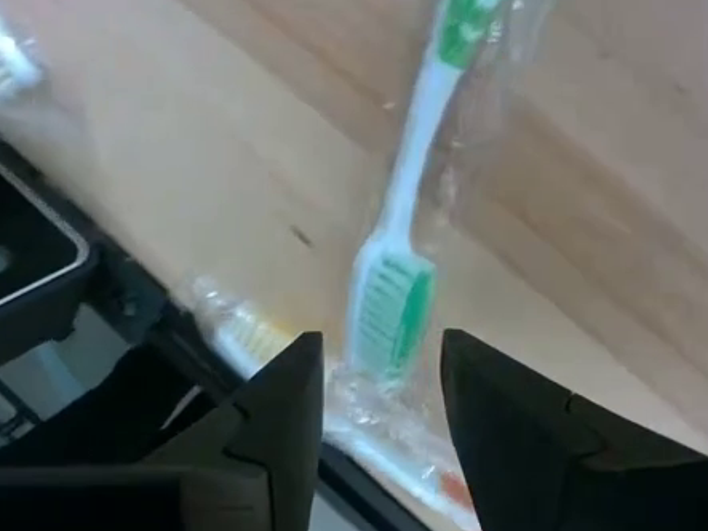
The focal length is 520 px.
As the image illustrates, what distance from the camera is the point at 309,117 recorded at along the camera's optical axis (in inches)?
4.34

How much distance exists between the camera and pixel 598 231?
9.8 centimetres

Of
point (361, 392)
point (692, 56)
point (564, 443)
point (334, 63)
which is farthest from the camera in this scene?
point (361, 392)

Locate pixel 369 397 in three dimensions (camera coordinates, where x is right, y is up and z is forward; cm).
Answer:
(0.4, -3.3, 12.9)

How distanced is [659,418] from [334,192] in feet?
0.270

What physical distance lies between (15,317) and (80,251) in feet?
0.075

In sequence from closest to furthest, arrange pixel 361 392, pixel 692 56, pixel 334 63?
pixel 692 56
pixel 334 63
pixel 361 392

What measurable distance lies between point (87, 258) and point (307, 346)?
0.239ft

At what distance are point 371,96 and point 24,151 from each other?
102mm

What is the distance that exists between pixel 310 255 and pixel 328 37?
47 millimetres

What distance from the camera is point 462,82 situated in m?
0.097

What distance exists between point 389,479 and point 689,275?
0.281 ft

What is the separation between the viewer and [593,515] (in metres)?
0.056

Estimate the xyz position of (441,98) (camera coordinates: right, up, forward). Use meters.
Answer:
(0.017, 0.032, 0.099)

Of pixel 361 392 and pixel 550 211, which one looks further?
pixel 361 392

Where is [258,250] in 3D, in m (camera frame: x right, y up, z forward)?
(-0.024, 0.004, 0.127)

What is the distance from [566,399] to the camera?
0.074 m

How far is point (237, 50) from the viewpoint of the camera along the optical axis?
110 mm

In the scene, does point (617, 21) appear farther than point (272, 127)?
No

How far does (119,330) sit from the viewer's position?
0.503 ft

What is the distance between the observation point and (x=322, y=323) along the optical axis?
0.421 feet

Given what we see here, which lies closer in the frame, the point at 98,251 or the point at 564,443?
the point at 564,443

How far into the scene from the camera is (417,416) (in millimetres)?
127
